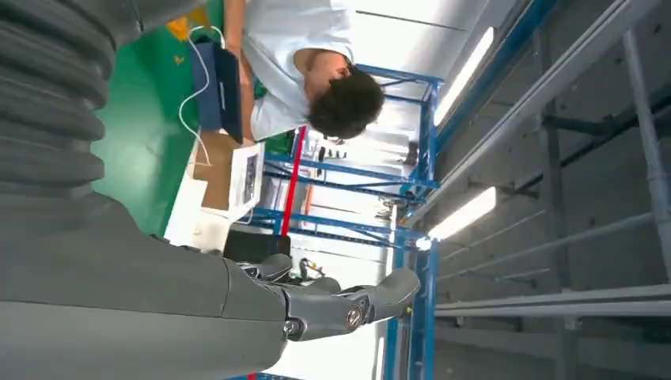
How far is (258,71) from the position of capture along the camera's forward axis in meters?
1.145

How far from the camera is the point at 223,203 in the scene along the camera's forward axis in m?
0.942

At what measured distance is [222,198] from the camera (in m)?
0.940

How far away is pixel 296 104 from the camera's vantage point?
1.172 metres

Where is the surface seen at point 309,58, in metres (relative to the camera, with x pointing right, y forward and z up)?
(-0.079, 1.063, 0.415)

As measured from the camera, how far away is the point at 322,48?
1.055 metres

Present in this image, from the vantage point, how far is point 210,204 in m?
0.938

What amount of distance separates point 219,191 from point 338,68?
19.58 inches

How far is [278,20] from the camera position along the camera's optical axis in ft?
3.385

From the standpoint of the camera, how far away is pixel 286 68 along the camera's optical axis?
1084 millimetres

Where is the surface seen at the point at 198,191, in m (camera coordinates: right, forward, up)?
(-0.366, 0.913, 0.003)

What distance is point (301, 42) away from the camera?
1.048m

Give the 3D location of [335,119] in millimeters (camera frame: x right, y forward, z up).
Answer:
(2, 964, 206)
